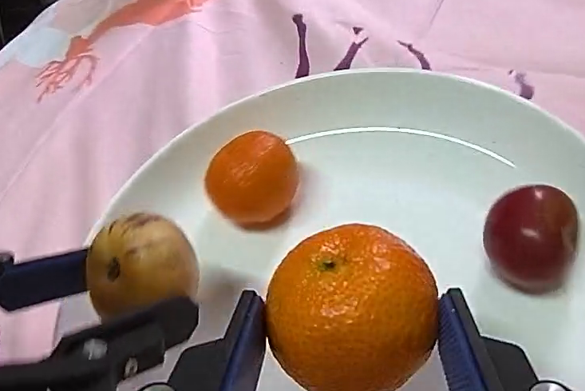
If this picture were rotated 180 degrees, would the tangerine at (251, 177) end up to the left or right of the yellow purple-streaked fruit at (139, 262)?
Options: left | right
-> left
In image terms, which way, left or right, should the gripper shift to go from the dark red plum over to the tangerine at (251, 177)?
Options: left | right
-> left
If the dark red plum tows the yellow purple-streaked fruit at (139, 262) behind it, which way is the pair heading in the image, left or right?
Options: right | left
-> right
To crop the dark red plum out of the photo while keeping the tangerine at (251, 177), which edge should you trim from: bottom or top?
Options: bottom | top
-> bottom
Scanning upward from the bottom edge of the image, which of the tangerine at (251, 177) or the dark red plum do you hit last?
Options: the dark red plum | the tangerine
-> the tangerine
